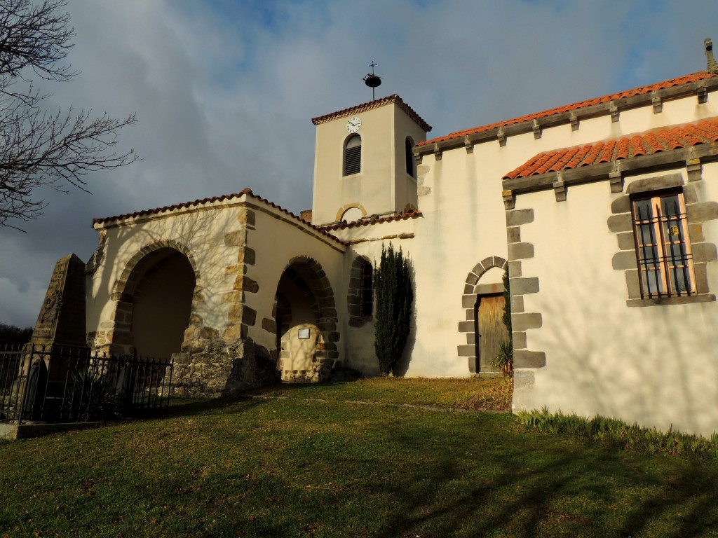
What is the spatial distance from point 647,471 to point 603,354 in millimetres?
2090

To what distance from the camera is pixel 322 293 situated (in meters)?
14.5

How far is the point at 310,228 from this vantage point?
13.6m

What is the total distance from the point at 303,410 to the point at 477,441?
310 cm

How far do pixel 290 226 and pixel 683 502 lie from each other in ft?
33.1

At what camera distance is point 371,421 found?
23.3 feet

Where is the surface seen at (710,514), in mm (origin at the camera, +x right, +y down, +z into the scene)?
(2754, 1925, 4086)

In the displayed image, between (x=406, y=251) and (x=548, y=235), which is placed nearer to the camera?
(x=548, y=235)

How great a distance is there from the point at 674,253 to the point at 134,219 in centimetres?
1171

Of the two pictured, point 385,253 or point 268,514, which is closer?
point 268,514

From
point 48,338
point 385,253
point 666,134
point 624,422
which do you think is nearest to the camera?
point 624,422

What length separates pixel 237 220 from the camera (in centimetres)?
1157

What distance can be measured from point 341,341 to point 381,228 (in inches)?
134

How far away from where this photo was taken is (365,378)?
1338 centimetres

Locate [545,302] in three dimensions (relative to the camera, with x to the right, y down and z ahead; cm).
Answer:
(266, 48, 745)

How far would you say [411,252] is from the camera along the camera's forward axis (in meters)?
14.3

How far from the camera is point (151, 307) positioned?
45.5 ft

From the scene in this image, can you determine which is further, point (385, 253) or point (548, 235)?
point (385, 253)

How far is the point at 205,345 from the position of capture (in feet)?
36.1

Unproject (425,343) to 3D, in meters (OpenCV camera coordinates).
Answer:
(1.71, 1.93, 13.48)

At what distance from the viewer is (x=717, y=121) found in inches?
378

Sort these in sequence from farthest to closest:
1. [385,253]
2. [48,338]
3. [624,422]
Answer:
[385,253]
[48,338]
[624,422]

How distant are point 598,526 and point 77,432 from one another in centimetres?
621
